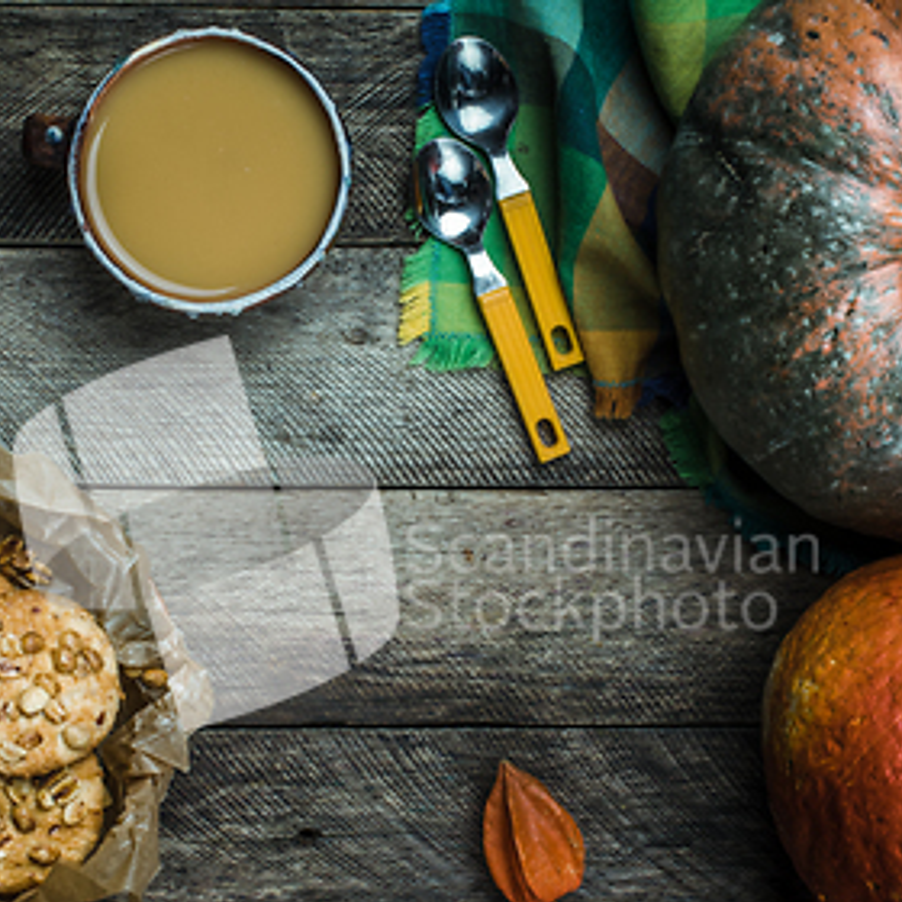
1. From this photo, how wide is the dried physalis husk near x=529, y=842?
37 millimetres.
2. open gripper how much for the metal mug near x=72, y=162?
102 millimetres.
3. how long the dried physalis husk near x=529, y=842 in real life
55 millimetres.
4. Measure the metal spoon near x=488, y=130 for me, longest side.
131 millimetres.
